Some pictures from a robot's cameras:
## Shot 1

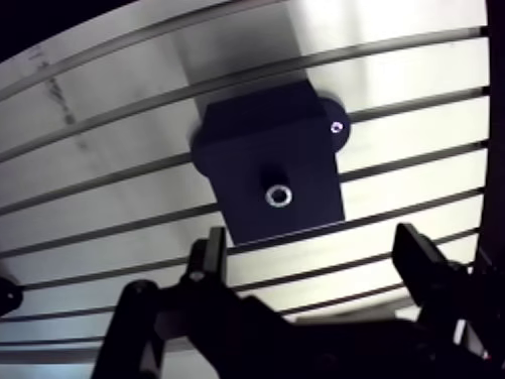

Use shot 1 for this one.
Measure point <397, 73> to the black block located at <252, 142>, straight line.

131 millimeters.

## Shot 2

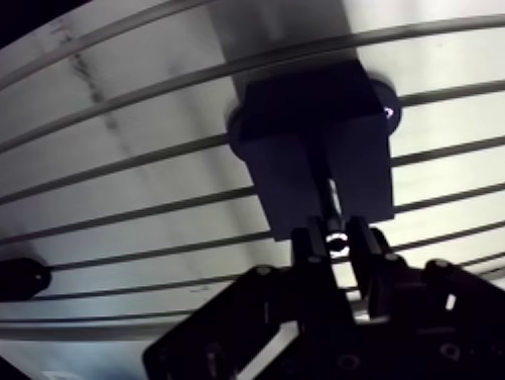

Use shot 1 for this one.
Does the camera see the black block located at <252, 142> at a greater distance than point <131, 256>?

Nope.

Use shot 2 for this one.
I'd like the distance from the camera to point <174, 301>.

404 millimeters.

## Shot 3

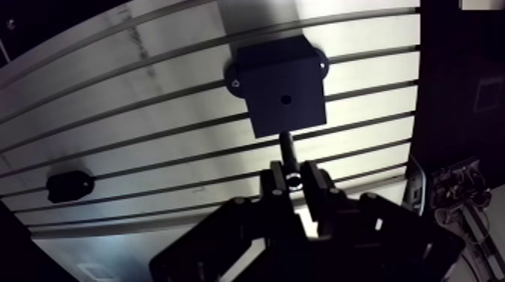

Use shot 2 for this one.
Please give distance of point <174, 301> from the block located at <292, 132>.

281 millimeters.

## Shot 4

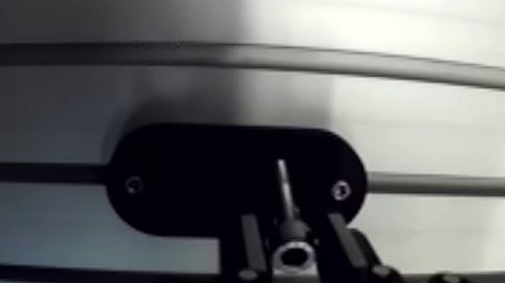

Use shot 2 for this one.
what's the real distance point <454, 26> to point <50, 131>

304 millimeters.

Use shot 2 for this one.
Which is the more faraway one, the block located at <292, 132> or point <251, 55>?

Point <251, 55>.

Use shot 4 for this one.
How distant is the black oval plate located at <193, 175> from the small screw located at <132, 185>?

24 millimeters.

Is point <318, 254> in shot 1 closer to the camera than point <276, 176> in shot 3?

Nope.

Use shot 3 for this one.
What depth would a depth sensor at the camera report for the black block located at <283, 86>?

255 millimeters.

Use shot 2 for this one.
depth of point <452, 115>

250 millimeters.

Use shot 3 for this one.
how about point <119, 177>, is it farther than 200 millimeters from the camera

Yep.

